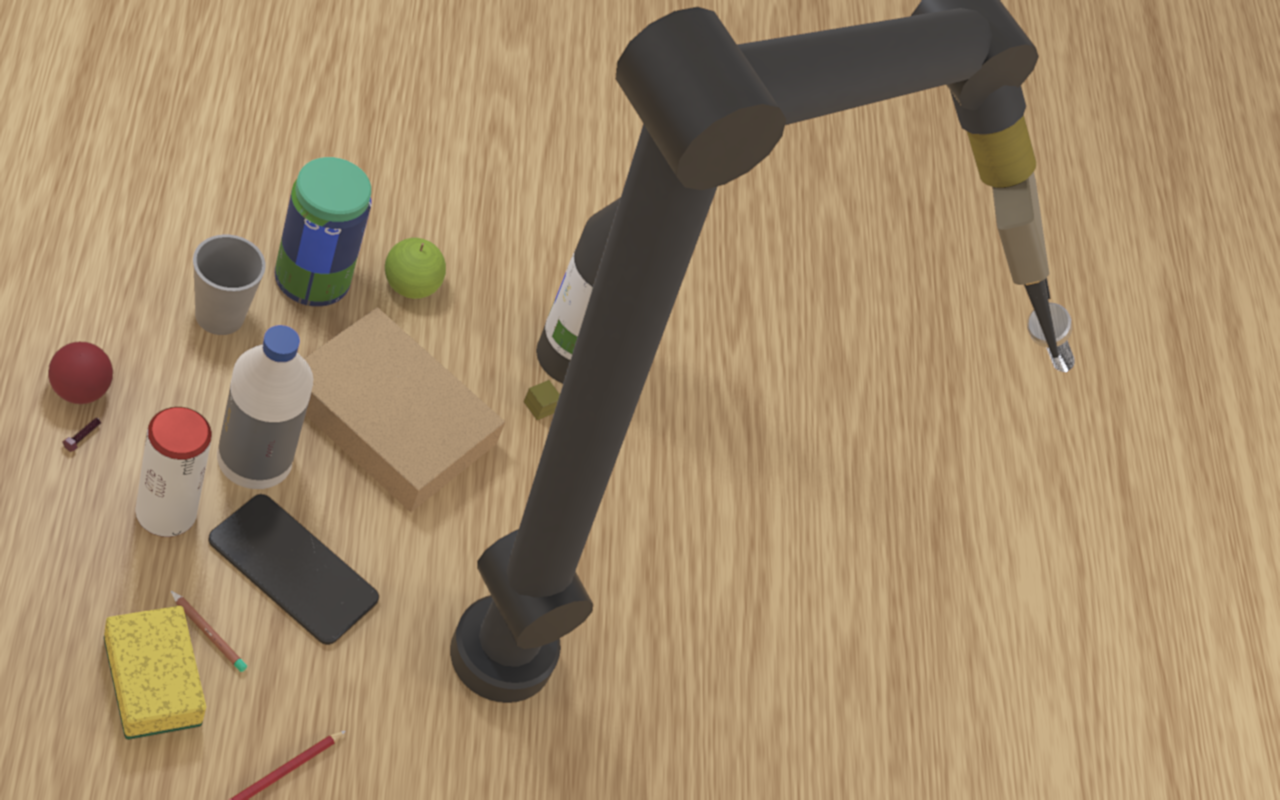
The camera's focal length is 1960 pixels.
The distance of the sponge at pixel [154, 672] from the ball at pixel [80, 372] is about 0.29 metres.
From where the picture was taken, the bolt at pixel [80, 435] is about 1.75 metres away.
The ball at pixel [80, 372] has a depth from the camera of 1.74 metres.
Taking depth into account, the can at pixel [173, 471] and the bolt at pixel [80, 435] are 0.16 metres apart.
